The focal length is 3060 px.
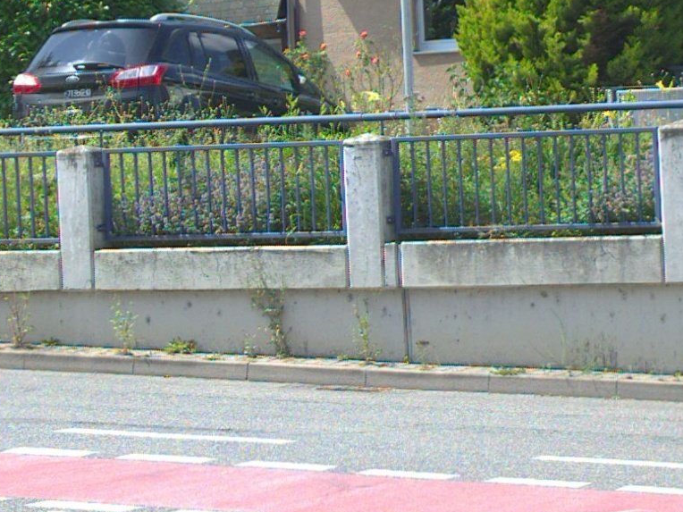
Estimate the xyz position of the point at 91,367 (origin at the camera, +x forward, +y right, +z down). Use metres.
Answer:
(24.49, -2.00, 0.89)

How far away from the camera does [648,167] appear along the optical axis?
23.6 m

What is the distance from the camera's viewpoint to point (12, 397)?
69.2ft

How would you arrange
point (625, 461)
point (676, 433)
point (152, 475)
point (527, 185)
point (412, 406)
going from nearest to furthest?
point (152, 475)
point (625, 461)
point (676, 433)
point (412, 406)
point (527, 185)

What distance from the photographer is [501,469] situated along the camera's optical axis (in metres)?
16.7

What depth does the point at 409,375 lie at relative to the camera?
23366 mm

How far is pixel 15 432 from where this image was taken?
18.0 m

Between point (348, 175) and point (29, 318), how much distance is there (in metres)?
2.97

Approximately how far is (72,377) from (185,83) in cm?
531

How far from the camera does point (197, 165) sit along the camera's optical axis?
2538cm

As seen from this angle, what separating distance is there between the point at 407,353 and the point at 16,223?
3.92 meters

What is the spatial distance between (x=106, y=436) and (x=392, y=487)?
2855mm

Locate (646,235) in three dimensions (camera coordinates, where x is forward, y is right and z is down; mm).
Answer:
(23283, 2317, -154)

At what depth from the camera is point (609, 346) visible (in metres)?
23.2

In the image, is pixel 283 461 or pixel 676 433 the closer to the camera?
pixel 283 461

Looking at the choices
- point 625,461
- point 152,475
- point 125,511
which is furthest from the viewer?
point 625,461

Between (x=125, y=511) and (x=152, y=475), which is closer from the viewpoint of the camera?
(x=125, y=511)

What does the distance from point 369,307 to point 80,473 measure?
328 inches

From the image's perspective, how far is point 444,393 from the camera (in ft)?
75.5

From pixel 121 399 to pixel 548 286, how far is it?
12.4 ft

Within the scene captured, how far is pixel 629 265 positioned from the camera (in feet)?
75.5

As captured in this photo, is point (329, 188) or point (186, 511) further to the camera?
point (329, 188)

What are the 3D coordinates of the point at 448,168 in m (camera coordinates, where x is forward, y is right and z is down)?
(24.10, 0.84, -0.68)
